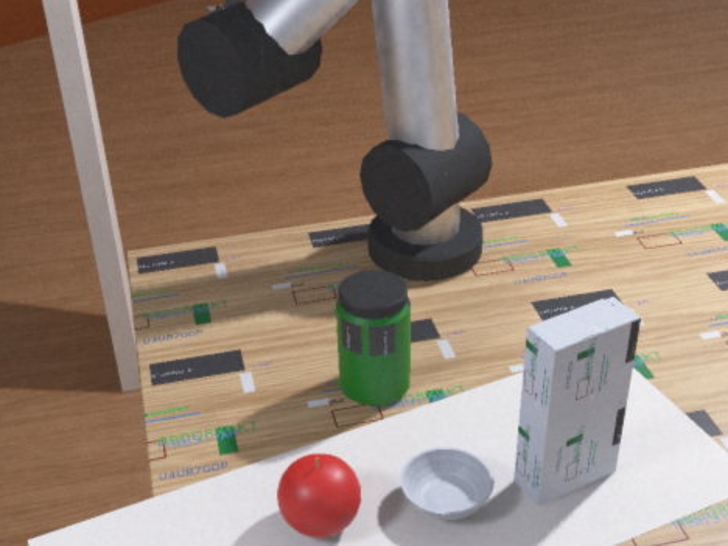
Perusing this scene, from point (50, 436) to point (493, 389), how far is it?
1.258 m

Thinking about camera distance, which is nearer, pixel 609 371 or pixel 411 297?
pixel 609 371

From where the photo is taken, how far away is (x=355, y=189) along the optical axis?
9.448 feet

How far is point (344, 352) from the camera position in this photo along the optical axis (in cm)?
105.6

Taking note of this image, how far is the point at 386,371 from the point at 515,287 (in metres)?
0.271

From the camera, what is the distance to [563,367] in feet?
2.880

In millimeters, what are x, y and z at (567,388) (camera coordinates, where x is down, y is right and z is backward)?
(98, 173, -894)

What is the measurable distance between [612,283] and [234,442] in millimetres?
502

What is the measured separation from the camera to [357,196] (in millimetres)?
2844

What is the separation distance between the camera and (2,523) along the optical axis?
6.191ft

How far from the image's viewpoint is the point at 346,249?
1334 mm

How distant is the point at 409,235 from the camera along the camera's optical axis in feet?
4.172

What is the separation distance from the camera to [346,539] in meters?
0.935

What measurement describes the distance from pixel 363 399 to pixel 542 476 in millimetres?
215

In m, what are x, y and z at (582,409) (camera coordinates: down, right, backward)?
(0.120, 0.192, -0.921)
